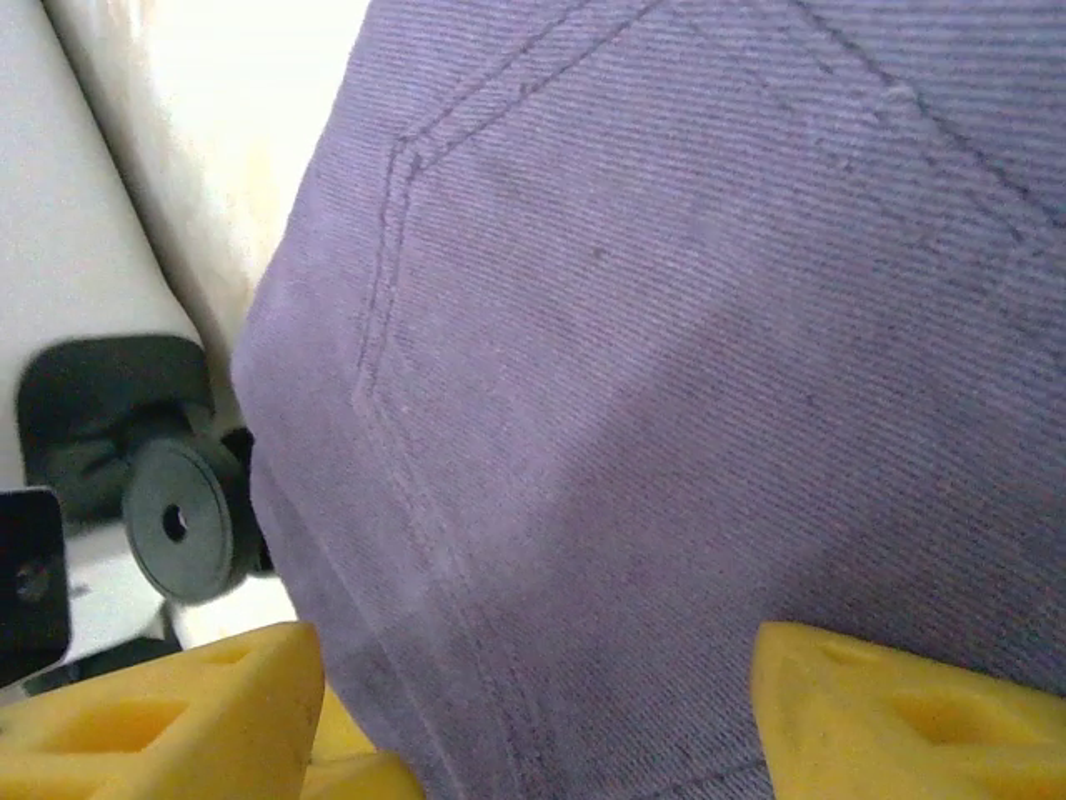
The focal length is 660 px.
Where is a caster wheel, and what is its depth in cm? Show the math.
Position in the image: (187, 507)
Opposite edges: (171, 439), (208, 598)
Span in the image = sqrt((208 - 171)**2 + (598 - 439)**2) = 163 px
Actual span ~ 5.3 cm
Depth = focal length * actual span / span in the image = 660 * 5.3 / 163 = 21.5 cm
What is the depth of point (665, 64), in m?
0.092
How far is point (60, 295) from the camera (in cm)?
23.0
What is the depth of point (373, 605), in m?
0.161
